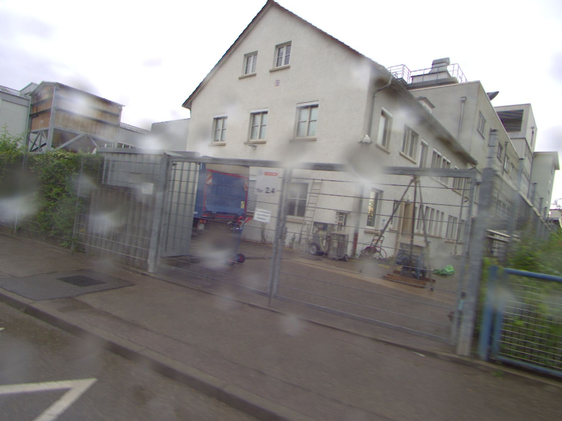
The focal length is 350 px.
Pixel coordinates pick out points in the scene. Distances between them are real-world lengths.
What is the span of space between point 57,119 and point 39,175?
183 inches

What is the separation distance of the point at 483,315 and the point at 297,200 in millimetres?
10637

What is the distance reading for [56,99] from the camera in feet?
39.3

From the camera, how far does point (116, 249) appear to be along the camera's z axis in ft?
23.2

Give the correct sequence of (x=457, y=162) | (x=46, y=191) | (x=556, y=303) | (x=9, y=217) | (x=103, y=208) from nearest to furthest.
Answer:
(x=556, y=303)
(x=103, y=208)
(x=46, y=191)
(x=9, y=217)
(x=457, y=162)

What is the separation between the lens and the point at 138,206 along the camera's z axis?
6.85 meters

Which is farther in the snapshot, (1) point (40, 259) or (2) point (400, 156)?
(2) point (400, 156)

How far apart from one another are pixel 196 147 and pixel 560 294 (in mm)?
17698

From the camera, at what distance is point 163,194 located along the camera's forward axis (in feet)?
21.2

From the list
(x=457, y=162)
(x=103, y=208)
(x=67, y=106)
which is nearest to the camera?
(x=103, y=208)

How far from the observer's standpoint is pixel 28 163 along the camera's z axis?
9.02 meters

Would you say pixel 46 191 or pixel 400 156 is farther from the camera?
pixel 400 156

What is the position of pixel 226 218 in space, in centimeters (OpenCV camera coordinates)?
(-215, 29, 1350)

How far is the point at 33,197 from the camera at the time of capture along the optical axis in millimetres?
8541

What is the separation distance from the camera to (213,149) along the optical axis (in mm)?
18403

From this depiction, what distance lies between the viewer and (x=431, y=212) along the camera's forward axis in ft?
66.6

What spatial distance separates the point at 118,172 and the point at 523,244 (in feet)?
27.0

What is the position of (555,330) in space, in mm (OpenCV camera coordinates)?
(2909, 1233, 3764)

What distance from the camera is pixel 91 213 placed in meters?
7.49

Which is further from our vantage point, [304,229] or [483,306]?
[304,229]

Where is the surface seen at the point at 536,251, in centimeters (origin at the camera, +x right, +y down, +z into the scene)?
(427, 67, 596)

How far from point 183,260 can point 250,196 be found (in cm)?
910

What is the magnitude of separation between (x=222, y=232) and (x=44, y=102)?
8.25 m
